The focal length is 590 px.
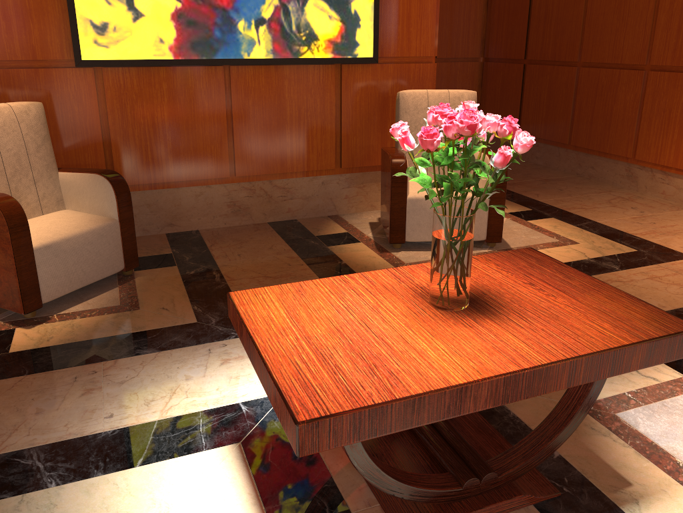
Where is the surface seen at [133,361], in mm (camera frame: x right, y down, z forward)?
(-874, 539, 2487)

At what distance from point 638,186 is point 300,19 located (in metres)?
3.37

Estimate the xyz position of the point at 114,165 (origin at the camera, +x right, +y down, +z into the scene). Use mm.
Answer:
(-1477, -438, 3844)

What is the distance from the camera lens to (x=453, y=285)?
1690 millimetres

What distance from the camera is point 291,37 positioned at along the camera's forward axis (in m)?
3.96

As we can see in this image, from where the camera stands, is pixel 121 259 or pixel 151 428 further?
pixel 121 259

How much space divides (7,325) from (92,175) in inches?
35.4

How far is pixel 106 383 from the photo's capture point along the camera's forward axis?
7.64 ft

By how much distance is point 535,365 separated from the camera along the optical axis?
144cm

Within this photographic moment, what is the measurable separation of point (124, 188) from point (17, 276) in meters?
0.75

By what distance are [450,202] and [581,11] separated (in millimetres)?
4883

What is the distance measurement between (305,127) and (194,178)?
0.86m

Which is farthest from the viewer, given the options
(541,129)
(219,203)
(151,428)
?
(541,129)

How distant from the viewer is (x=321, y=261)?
3.61 m

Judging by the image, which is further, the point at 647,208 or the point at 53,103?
the point at 647,208

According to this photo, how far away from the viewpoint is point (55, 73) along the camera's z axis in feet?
11.7

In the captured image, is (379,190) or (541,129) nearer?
(379,190)

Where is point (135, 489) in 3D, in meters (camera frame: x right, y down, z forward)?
(-0.62, 0.77, 1.77)

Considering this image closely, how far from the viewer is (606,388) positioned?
90.5 inches

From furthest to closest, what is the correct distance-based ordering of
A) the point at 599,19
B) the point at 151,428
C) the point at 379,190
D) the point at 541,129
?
the point at 541,129, the point at 599,19, the point at 379,190, the point at 151,428

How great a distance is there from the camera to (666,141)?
16.1ft

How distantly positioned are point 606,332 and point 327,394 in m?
0.80

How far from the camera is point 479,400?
139cm
